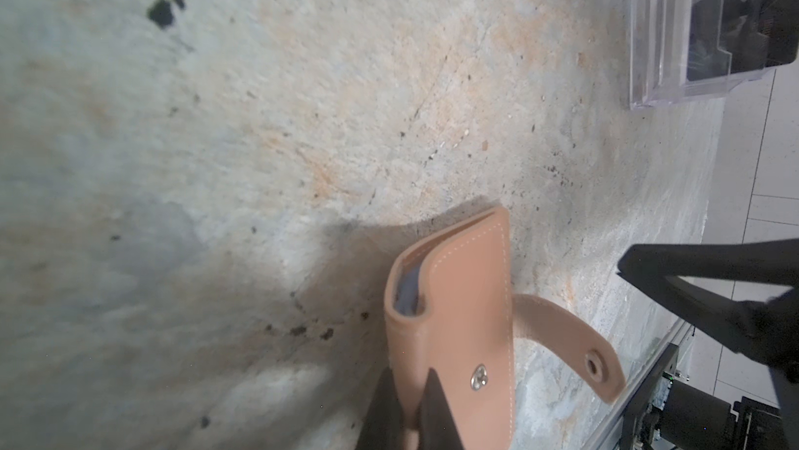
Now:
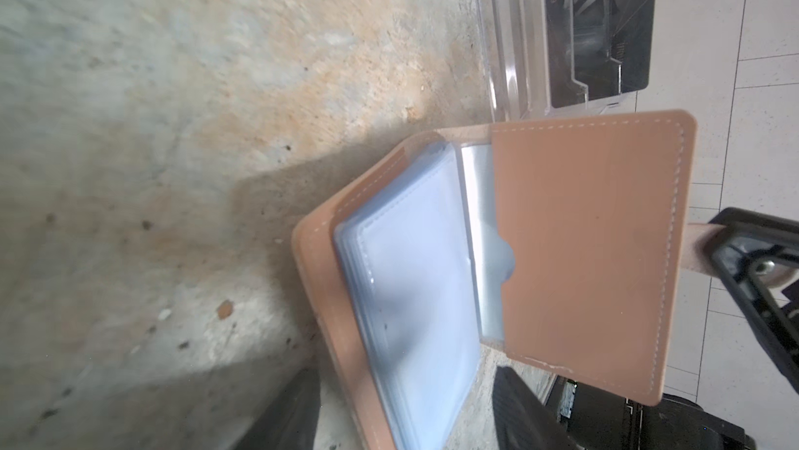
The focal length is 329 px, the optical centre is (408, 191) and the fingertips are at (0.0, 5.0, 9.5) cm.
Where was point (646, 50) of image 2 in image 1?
[797, 26]
